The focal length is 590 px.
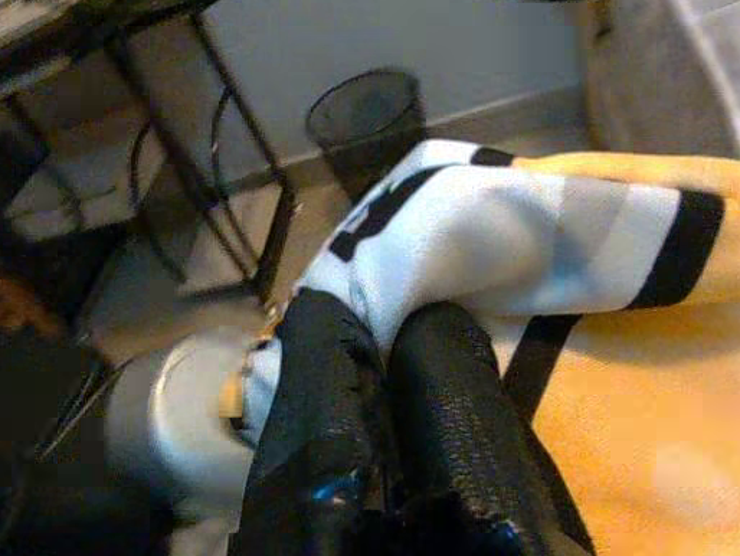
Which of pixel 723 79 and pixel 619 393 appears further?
pixel 723 79

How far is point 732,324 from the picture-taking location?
0.100m

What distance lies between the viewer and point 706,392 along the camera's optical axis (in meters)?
0.101

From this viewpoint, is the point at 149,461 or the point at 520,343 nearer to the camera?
the point at 520,343

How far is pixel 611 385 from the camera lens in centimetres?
9.7

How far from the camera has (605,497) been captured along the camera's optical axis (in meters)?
0.091

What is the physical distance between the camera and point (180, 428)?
0.268 meters

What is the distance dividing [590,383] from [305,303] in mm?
48

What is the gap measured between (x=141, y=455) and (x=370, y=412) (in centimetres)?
25.3

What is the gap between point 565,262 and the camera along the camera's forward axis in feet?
0.304

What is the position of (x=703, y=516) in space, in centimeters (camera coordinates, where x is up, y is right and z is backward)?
(-3.7, 5.1, -9.4)

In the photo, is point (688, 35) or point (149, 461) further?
point (688, 35)

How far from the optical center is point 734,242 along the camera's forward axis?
95 mm

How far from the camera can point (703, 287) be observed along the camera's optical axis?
0.316ft

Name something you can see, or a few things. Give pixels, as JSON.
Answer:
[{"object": "mesh wastebasket", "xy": [366, 123]}, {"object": "dark metal rack", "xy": [163, 123]}]

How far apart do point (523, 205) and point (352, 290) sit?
28 millimetres

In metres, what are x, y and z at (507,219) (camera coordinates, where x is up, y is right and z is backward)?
(0.009, 0.020, -0.087)

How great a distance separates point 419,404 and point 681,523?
54mm
